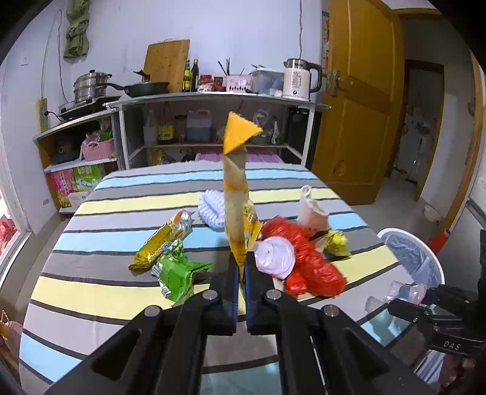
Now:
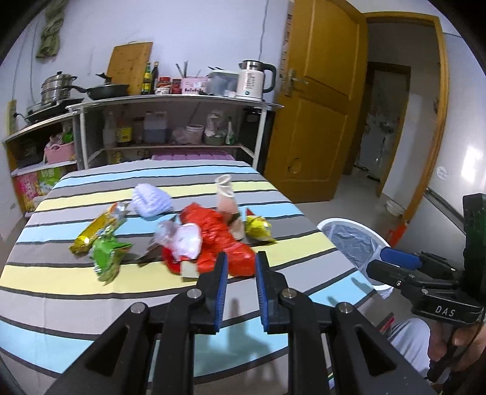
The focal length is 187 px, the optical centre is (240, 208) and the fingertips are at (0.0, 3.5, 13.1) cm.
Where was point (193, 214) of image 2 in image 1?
[280, 230]
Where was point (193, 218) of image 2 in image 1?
[281, 234]
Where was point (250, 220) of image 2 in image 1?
[330, 235]
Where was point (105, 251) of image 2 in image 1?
[179, 274]
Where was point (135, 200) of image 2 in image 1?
[201, 209]
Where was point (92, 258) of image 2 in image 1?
[156, 276]
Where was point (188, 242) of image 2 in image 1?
[277, 262]
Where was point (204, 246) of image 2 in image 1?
[295, 266]
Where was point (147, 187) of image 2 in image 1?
[216, 194]
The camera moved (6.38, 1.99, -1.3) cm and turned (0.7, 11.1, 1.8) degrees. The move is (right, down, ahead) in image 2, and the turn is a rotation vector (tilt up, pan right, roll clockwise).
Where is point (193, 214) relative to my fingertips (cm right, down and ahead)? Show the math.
Match in image 1: (280, 230)
Lens distortion: small
With the camera's turn undone = (280, 230) rotated by (-0.7, -11.1, -1.8) degrees = (244, 231)
Parallax in x = 244 − 193 = 51 px
Pixels from centre = 244 − 240 = 4 px
Depth = (focal length × move right − pixels from centre × move ahead) ÷ parallax = (187 × 6.38 − 4 × (-1.3)) ÷ 51 = (1193.06 − (-5.2)) ÷ 51 = 1198.26 ÷ 51 = 23.5 cm
Right of the camera = (x − centre x) × depth ÷ focal length = (193 − 240) × 23.5 ÷ 187 = -5.9 cm
Down from the camera = (y − centre y) × depth ÷ focal length = (214 − 208) × 23.5 ÷ 187 = 0.8 cm
Offset = (right, down, depth) − fingertips = (-5.9, 0.8, 23.5) − (0.0, 3.5, 13.1) = (-5.9, -2.7, 10.4) cm
Between the fingers? no
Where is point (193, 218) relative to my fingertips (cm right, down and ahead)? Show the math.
Match in image 1: (281, 234)
Lens distortion: small
With the camera's turn undone = (281, 234) rotated by (-0.7, -11.1, -1.8) degrees = (245, 235)
Parallax in x = 245 − 193 = 52 px
Pixels from centre = 245 − 240 = 5 px
Depth = (focal length × move right − pixels from centre × move ahead) ÷ parallax = (187 × 6.38 − 5 × (-1.3)) ÷ 52 = (1193.06 − (-6.5)) ÷ 52 = 1199.56 ÷ 52 = 23.1 cm
Right of the camera = (x − centre x) × depth ÷ focal length = (193 − 240) × 23.1 ÷ 187 = -5.8 cm
Down from the camera = (y − centre y) × depth ÷ focal length = (218 − 208) × 23.1 ÷ 187 = 1.2 cm
Offset = (right, down, depth) − fingertips = (-5.8, 1.2, 23.1) − (0.0, 3.5, 13.1) = (-5.8, -2.3, 10.0) cm
Between the fingers? no
